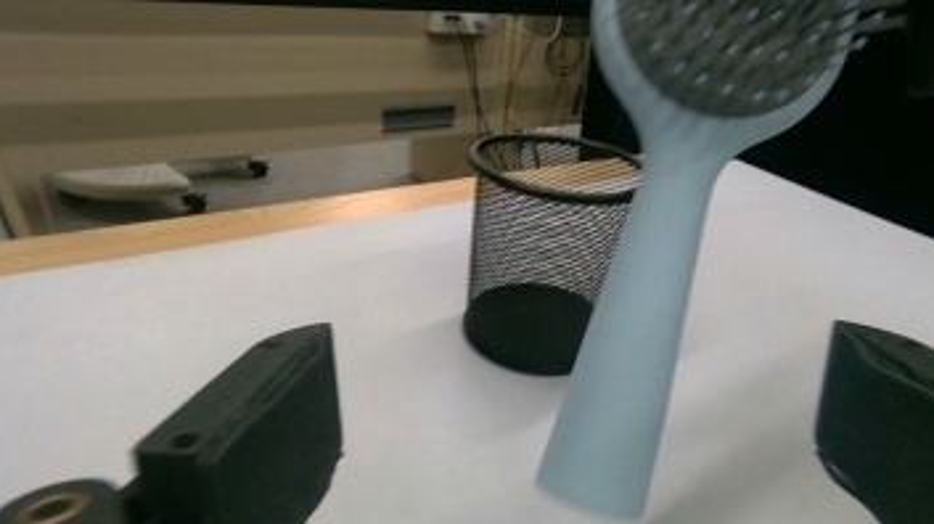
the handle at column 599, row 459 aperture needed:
2.4 cm
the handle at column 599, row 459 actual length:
10.0 cm
